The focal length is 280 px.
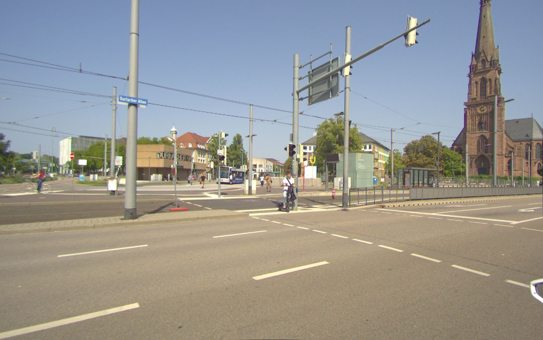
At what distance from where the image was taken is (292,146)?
42.5 feet

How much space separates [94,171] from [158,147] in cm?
1526

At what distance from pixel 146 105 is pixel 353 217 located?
794 centimetres

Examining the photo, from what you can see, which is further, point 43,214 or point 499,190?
point 499,190

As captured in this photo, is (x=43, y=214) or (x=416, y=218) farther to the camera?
(x=43, y=214)

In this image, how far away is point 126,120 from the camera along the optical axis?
29.8 feet

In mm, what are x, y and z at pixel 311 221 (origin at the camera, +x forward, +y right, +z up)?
(8814, 1212, -1502)

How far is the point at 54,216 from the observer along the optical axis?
32.3 ft

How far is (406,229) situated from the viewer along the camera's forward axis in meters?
7.36

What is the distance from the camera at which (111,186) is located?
2046 cm

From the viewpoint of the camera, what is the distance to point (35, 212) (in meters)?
10.7

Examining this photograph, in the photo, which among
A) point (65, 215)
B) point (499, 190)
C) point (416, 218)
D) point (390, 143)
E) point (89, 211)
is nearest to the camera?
point (416, 218)

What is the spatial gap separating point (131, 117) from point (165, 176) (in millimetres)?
57776

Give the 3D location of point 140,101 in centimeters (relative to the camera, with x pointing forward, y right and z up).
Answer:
(920, -440, 224)

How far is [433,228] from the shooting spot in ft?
24.9

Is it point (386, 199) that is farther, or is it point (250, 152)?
point (250, 152)

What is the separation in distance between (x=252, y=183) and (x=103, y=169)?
30.1 metres

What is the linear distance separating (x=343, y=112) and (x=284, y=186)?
5.19 meters

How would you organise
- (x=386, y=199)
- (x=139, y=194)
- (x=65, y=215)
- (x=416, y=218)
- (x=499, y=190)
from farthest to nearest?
(x=499, y=190) → (x=139, y=194) → (x=386, y=199) → (x=65, y=215) → (x=416, y=218)

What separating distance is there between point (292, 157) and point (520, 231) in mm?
8231

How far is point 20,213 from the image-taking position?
1049 centimetres

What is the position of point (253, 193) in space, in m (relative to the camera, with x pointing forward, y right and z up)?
(22.94, -1.62, -1.68)

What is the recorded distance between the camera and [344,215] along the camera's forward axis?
33.5ft
